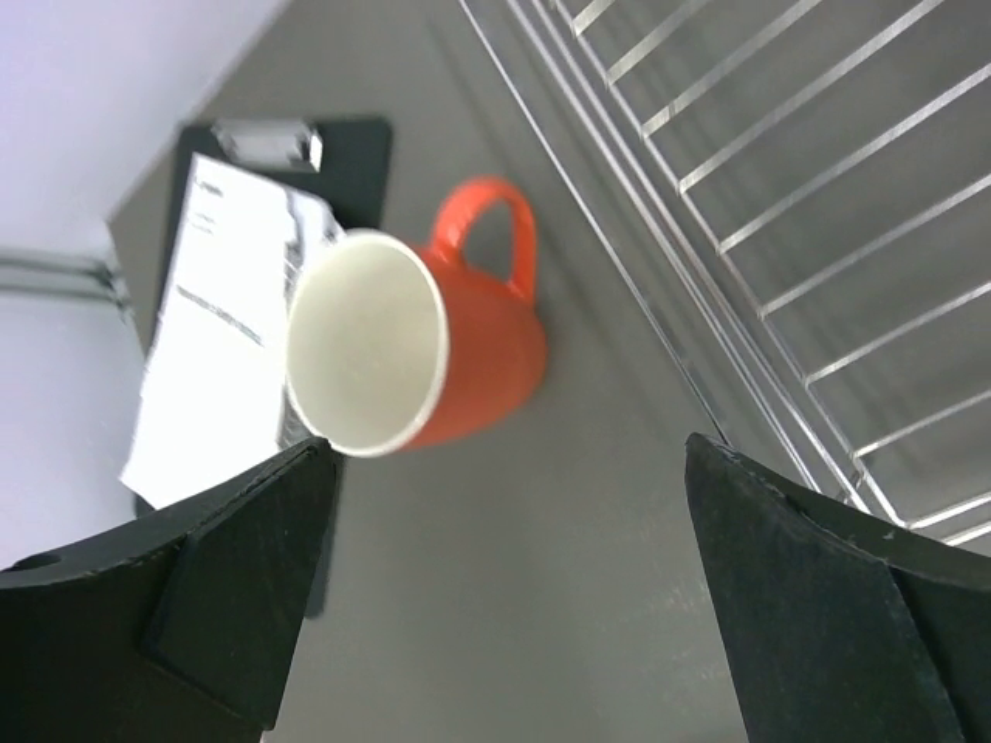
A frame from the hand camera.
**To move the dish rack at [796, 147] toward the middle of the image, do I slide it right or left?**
Left

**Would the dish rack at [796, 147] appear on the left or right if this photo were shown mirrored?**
Left

